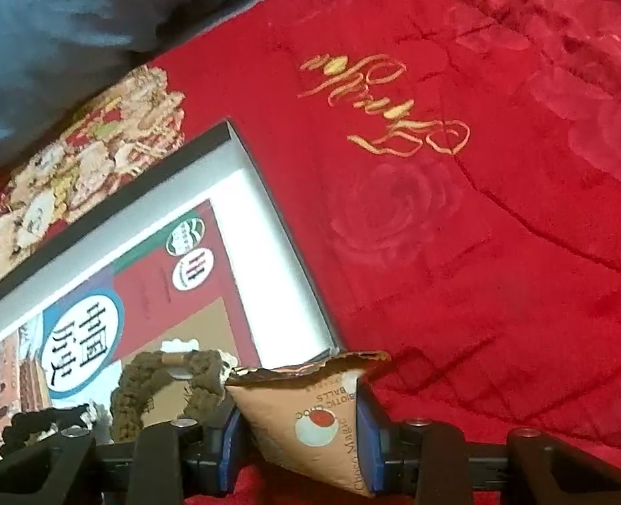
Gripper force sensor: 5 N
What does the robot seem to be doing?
Moving a small packet
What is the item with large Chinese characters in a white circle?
A Chinese history book
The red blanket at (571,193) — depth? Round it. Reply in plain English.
The estimated depth of the red blanket at (571,193) from the camera is 22 cm.
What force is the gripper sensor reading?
5 N
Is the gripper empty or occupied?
Occupied
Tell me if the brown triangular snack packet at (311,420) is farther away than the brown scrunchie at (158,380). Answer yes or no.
no
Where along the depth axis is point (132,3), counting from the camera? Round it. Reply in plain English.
The distance from the camera to point (132,3) is 55 cm.
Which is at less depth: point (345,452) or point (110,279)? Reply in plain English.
Out of point (345,452) and point (110,279), closest to the camera is point (345,452).
